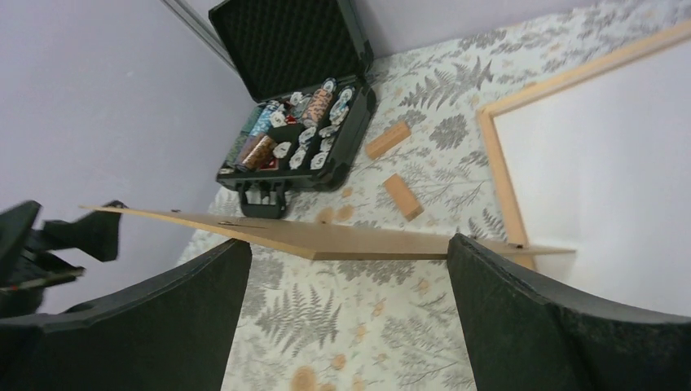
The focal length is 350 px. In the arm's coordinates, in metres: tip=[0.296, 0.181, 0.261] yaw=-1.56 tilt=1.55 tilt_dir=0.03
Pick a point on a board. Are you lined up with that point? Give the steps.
Board: pixel (588, 133)
Going straight down, the gripper lands at: (514, 364)
Error right in the picture ≈ 0.139 m
Error up in the picture ≈ 0.214 m
Picture right, in the arm's axes = (cos(yaw), sin(yaw)) = (cos(-1.56), sin(-1.56)) = (0.011, -1.000)
Picture up, in the arm's axes = (-sin(yaw), cos(yaw)) = (1.000, 0.011)
Move = error right × picture right + error up × picture up = 0.139 × (0.011, -1.000) + 0.214 × (1.000, 0.011) = (0.216, -0.137) m
Target = tip + move = (0.296, 0.181) + (0.216, -0.137) = (0.512, 0.044) m
Length of the move = √(0.216² + (-0.137)²) = 0.256 m
Lined up (within 0.02 m)? 0.256 ≥ 0.02, so no
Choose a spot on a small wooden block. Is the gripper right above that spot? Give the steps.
Small wooden block: pixel (402, 195)
Going straight down, the gripper lands at: (514, 364)
Error right in the picture ≈ -0.082 m
Error up in the picture ≈ 0.222 m
Picture right, in the arm's axes = (cos(yaw), sin(yaw)) = (cos(-1.56), sin(-1.56)) = (0.011, -1.000)
Picture up, in the arm's axes = (-sin(yaw), cos(yaw)) = (1.000, 0.011)
Move = error right × picture right + error up × picture up = -0.082 × (0.011, -1.000) + 0.222 × (1.000, 0.011) = (0.221, 0.084) m
Target = tip + move = (0.296, 0.181) + (0.221, 0.084) = (0.517, 0.265) m
Length of the move = √(0.221² + 0.084²) = 0.236 m
Lined up (within 0.02 m)? 0.236 ≥ 0.02, so no
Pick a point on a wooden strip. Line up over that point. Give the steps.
Wooden strip: pixel (644, 48)
Going straight down, the gripper lands at: (514, 364)
Error right in the picture ≈ 0.225 m
Error up in the picture ≈ 0.294 m
Picture right, in the arm's axes = (cos(yaw), sin(yaw)) = (cos(-1.56), sin(-1.56)) = (0.011, -1.000)
Picture up, in the arm's axes = (-sin(yaw), cos(yaw)) = (1.000, 0.011)
Move = error right × picture right + error up × picture up = 0.225 × (0.011, -1.000) + 0.294 × (1.000, 0.011) = (0.296, -0.222) m
Target = tip + move = (0.296, 0.181) + (0.296, -0.222) = (0.592, -0.041) m
Length of the move = √(0.296² + (-0.222)²) = 0.370 m
Lined up already (within 0.02 m)? 0.370 ≥ 0.02, so no
